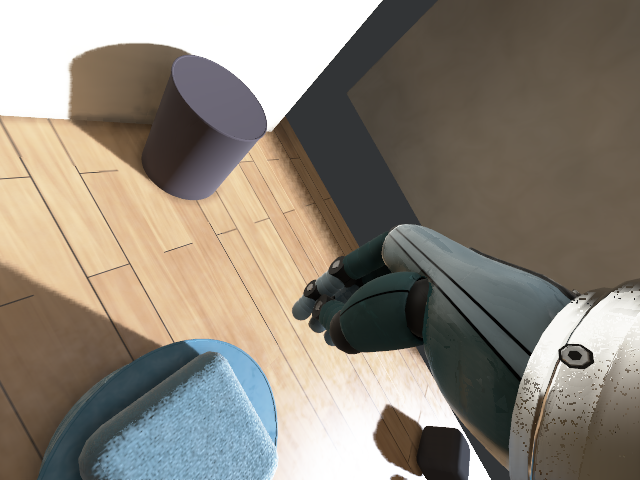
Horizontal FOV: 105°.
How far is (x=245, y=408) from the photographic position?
24.18 inches

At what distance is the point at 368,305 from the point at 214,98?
1.11 m

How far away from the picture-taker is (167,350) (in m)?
0.63

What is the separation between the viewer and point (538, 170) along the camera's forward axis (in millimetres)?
2734

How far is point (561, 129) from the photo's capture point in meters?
2.54

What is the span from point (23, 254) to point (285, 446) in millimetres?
1219

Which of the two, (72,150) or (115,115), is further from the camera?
(115,115)

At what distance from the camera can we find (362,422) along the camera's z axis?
1.45m

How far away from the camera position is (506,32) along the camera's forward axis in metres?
2.55

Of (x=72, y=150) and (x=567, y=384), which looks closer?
(x=567, y=384)

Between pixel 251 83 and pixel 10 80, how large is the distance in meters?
0.91

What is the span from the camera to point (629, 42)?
2.16m

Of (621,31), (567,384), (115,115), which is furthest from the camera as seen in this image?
(621,31)

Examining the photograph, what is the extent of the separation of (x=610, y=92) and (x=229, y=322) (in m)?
3.77

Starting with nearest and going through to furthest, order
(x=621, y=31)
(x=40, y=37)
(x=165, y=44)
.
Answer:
(x=40, y=37), (x=165, y=44), (x=621, y=31)

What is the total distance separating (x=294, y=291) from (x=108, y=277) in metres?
0.87

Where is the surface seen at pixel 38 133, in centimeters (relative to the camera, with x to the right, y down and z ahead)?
(-106.2, -40.2, 93.2)

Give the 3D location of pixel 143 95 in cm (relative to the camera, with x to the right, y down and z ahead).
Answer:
(-78.3, -64.1, 109.6)

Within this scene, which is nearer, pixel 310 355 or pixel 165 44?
pixel 165 44

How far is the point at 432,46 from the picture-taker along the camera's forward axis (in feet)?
9.54

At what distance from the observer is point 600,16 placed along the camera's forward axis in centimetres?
220.4

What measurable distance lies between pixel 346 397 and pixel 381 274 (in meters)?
1.59

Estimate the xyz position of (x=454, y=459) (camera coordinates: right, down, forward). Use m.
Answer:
(0.811, 1.323, 1.489)
